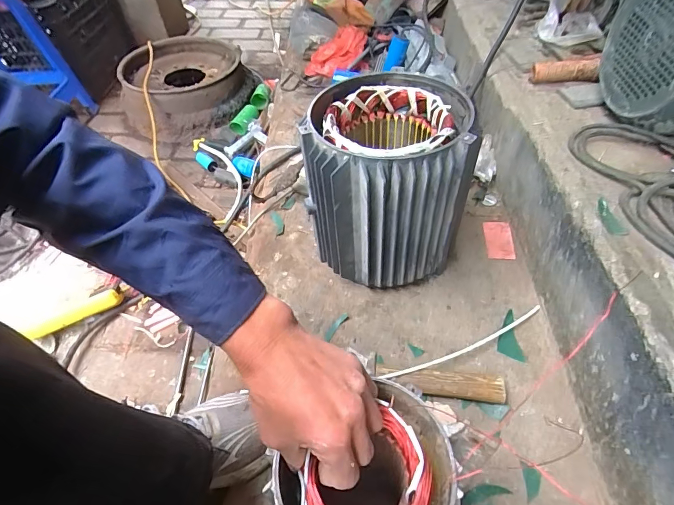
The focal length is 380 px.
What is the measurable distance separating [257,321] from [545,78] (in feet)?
2.55

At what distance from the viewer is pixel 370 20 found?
1.20 m

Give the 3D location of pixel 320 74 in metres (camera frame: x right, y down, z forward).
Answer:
(-0.049, -0.522, 1.116)

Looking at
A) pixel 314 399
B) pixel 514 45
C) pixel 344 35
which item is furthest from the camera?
pixel 344 35

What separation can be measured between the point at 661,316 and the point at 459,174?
26.9cm

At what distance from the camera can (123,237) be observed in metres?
0.27

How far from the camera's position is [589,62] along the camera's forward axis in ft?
2.38

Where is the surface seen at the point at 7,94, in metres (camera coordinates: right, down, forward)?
(-0.213, -0.102, 0.247)

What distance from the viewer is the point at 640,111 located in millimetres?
578

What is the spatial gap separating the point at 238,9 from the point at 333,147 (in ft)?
7.42

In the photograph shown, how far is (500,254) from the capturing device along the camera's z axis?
2.280 ft

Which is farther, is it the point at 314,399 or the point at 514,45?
the point at 514,45

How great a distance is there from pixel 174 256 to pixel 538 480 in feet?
1.63

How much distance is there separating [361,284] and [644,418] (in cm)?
40.5

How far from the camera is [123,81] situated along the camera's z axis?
1254 mm

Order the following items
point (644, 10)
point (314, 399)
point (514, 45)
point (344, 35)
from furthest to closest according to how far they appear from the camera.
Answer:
point (344, 35) > point (514, 45) > point (644, 10) > point (314, 399)

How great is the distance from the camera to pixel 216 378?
581mm

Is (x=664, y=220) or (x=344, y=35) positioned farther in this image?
(x=344, y=35)

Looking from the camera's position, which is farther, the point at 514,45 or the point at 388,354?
the point at 514,45

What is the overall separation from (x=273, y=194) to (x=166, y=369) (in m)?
0.41

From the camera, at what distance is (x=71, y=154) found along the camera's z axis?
259 millimetres

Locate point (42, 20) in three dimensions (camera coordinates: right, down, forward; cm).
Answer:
(-106.6, -84.1, 138.0)

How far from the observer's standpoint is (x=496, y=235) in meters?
0.73
